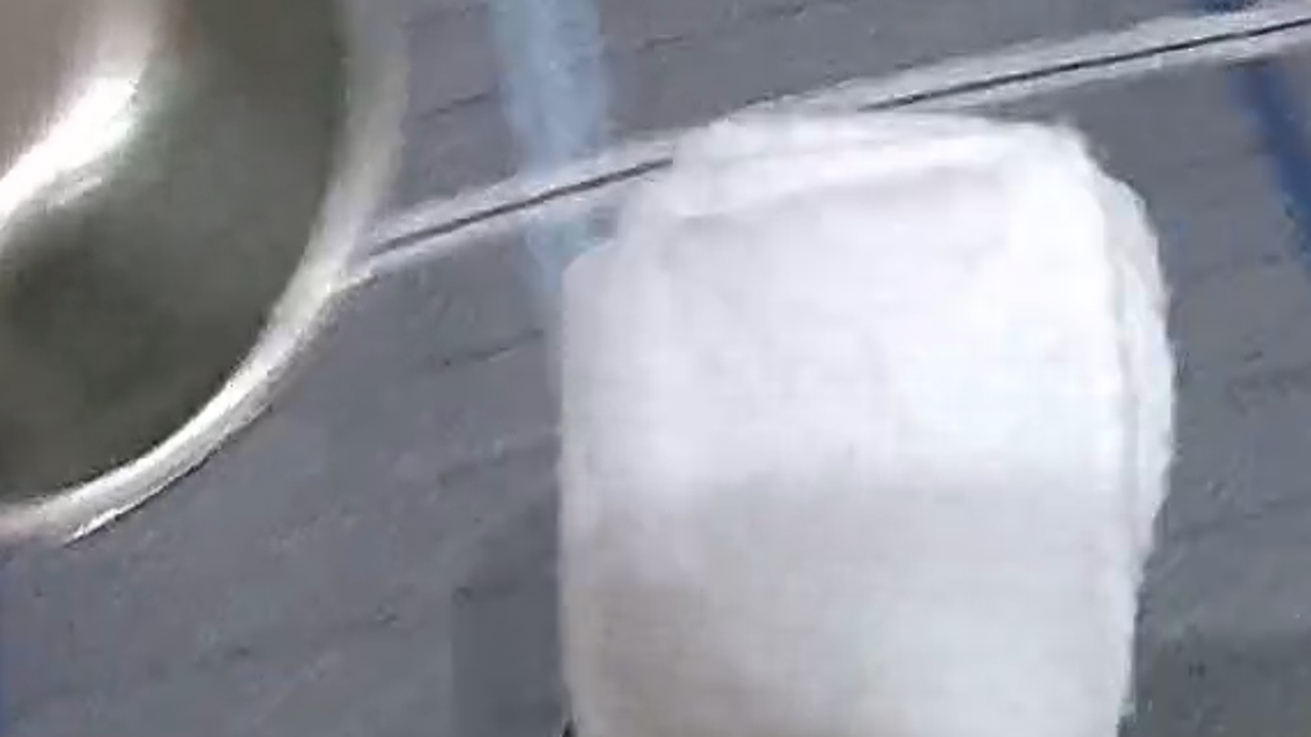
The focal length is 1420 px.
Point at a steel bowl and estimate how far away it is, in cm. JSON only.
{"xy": [56, 139], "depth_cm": 16.6}
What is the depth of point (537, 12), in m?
0.21
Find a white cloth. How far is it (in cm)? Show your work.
Pixel: (862, 355)
Edges: (570, 685), (1127, 685)
Span in pixels = 1127 − 570 = 557 px
Real span ≈ 3.8 cm
Depth = focal length × real span / span in pixels = 1420 × 3.8 / 557 = 9.7 cm
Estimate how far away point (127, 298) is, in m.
0.18
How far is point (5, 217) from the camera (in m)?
0.16
